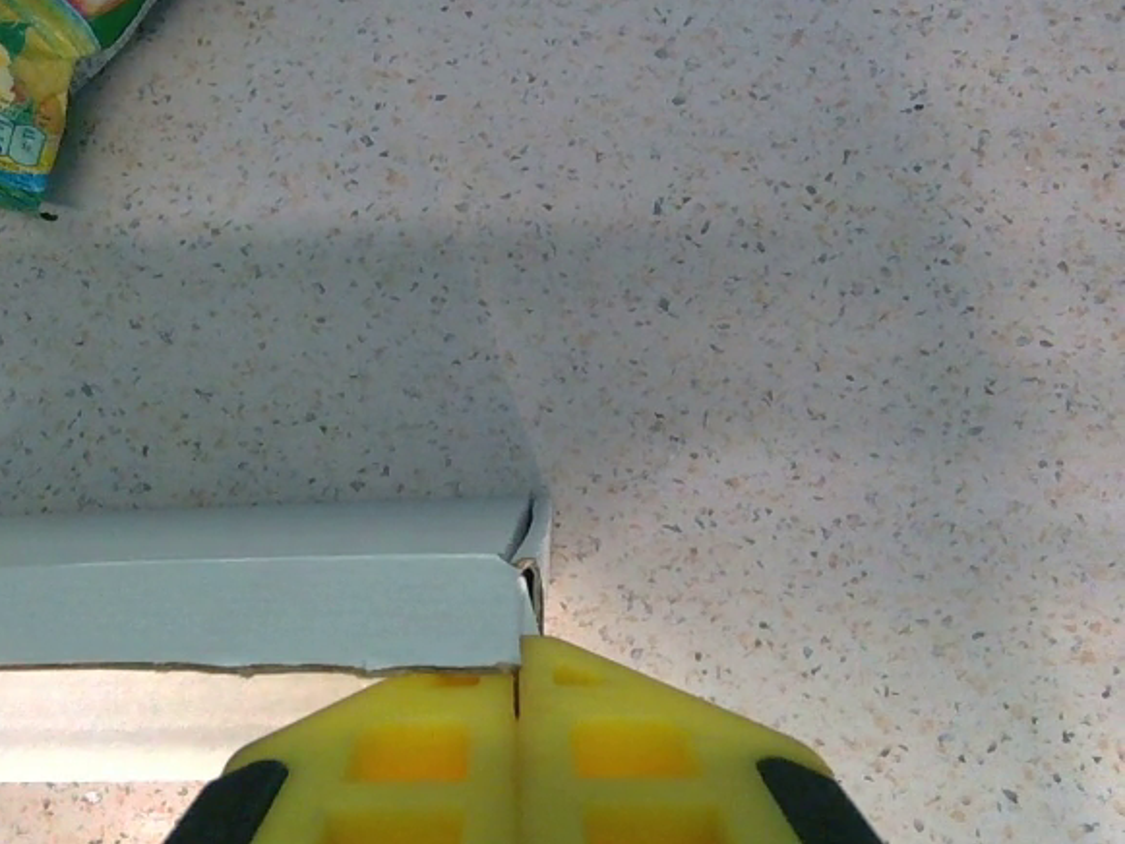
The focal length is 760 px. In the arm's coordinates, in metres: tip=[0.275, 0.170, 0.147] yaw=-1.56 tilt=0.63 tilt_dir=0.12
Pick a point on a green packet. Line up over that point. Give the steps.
Green packet: at (4, 14)
Where the gripper would land: (554, 590)
Gap right in the picture: about -0.160 m
Gap up in the picture: about 0.171 m
Picture right, in the arm's axes = (cos(yaw), sin(yaw)) = (cos(-1.56), sin(-1.56)) = (0.011, -1.000)
Picture up, in the arm's axes = (-sin(yaw), cos(yaw)) = (1.000, 0.011)
Move = gap right * picture right + gap up * picture up = -0.160 * (0.011, -1.000) + 0.171 * (1.000, 0.011) = (0.169, 0.162) m
New position = tip + move = (0.275, 0.170) + (0.169, 0.162) = (0.444, 0.332) m
Length of the move = sqrt(0.169^2 + 0.162^2) = 0.234 m
Lined up to begin with (within 0.02 m)? 0.234 >= 0.02, so no
